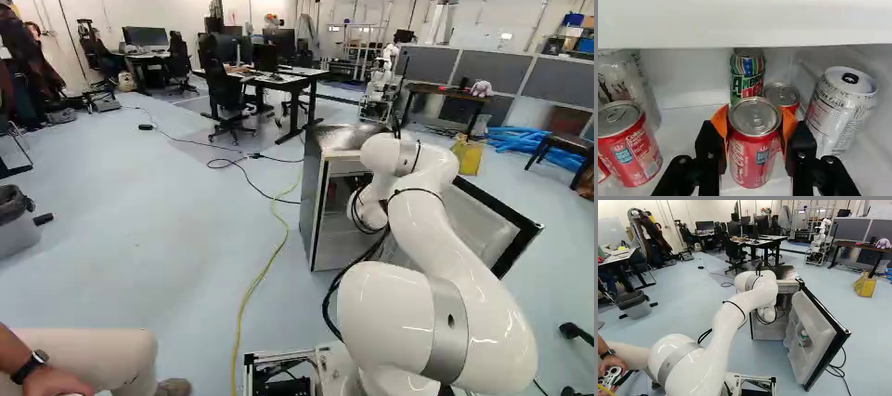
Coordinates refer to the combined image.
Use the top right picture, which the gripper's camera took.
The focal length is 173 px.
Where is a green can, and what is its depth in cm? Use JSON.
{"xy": [746, 79], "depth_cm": 30.4}
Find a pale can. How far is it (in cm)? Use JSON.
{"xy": [614, 75], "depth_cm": 20.9}
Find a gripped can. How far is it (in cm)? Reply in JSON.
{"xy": [754, 155], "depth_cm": 14.1}
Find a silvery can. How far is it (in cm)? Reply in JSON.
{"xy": [839, 111], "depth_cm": 18.1}
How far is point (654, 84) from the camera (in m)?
0.33
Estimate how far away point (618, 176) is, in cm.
20.5
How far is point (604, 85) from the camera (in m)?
0.21
